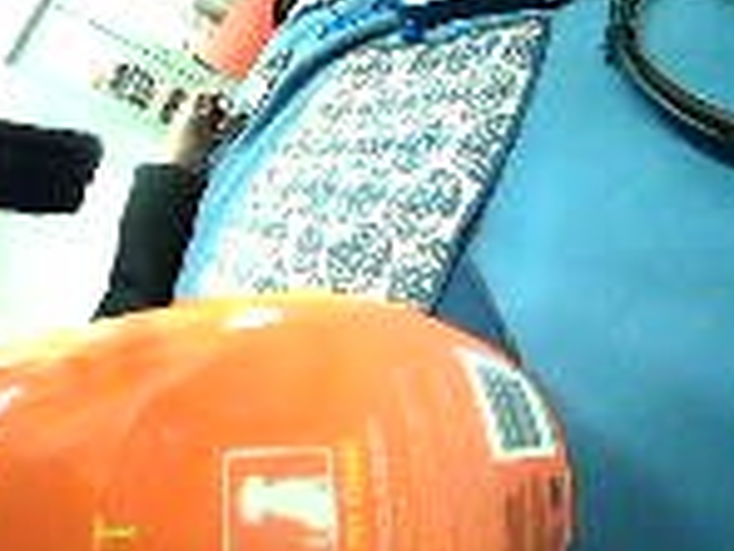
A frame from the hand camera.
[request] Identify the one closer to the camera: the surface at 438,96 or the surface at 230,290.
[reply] surface at 438,96
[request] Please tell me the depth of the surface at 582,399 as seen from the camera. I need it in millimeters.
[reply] 110
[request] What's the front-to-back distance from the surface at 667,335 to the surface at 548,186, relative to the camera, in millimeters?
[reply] 50
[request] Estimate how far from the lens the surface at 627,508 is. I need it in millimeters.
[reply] 86
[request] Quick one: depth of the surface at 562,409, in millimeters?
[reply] 114
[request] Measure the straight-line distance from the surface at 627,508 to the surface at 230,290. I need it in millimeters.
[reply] 264
